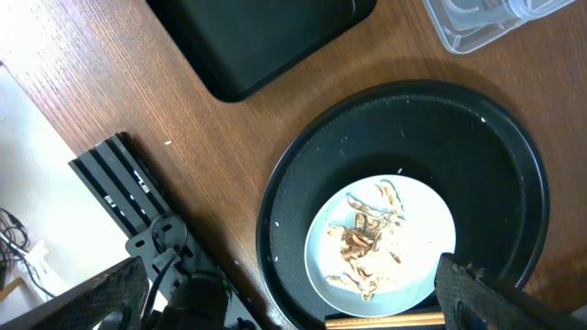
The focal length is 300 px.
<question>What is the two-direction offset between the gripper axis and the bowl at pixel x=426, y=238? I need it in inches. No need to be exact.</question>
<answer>7 inches right, then 7 inches down</answer>
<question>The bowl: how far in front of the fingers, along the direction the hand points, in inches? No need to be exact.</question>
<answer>~9 inches</answer>
